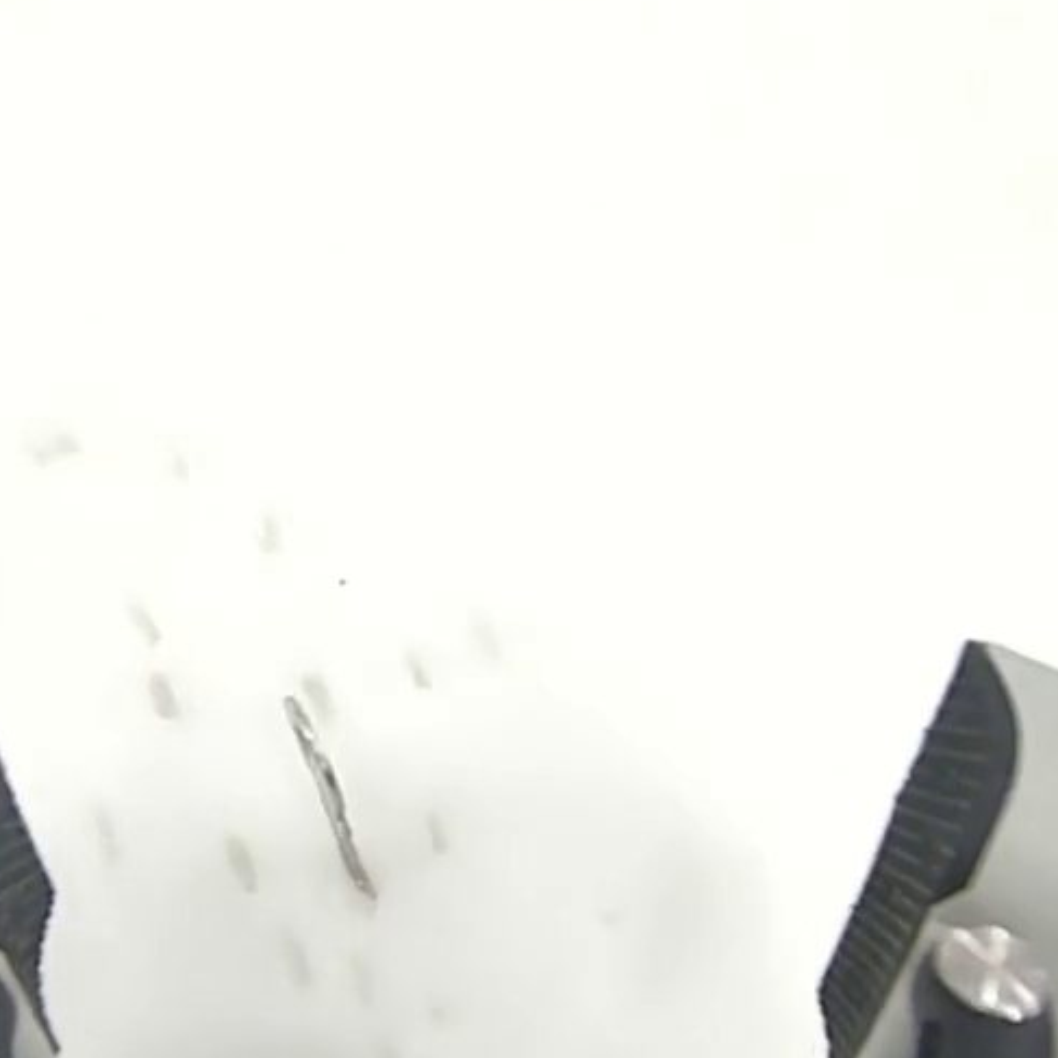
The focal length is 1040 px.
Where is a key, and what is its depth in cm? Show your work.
Position in the image: (333, 794)
Edges: (292, 696), (370, 898)
Apparent span = sqrt((370 - 292)^2 + (898 - 696)^2) = 217 px
Actual span ≈ 3.6 cm
Depth = focal length * actual span / apparent span = 1040 * 3.6 / 217 = 17.3 cm
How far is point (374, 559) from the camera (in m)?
0.18
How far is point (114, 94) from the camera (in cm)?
21.2
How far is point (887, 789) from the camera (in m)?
0.18
